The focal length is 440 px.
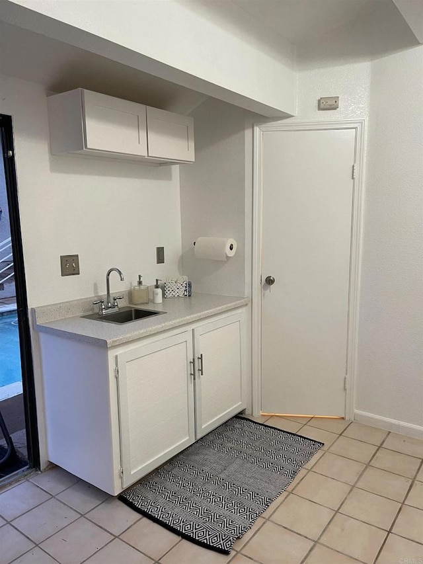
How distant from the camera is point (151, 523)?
2.03m

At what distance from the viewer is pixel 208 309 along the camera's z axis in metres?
2.63

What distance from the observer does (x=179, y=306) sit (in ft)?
8.99

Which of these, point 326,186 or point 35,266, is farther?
point 326,186

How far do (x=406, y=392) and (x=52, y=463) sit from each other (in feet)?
7.10

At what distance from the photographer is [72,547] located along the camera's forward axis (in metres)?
1.89

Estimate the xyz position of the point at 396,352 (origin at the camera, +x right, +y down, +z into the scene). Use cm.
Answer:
(116, 44, 276)

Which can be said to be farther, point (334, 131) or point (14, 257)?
point (334, 131)

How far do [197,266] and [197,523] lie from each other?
170 centimetres

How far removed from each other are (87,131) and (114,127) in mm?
185

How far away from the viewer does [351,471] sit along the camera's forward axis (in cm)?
241

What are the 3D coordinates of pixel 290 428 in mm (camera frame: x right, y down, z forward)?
(520, 963, 2896)

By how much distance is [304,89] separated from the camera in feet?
9.09

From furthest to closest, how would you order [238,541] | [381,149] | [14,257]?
[381,149]
[14,257]
[238,541]

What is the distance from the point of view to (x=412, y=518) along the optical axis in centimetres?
203

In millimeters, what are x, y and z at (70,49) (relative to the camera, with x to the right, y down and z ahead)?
(-680, -1117, 2117)

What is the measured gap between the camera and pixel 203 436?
276 cm

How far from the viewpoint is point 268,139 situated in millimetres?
2844

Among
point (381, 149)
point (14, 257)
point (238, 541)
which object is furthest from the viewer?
point (381, 149)

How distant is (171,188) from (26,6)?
5.95ft

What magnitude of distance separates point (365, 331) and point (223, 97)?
168 centimetres

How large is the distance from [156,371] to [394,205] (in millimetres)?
1708
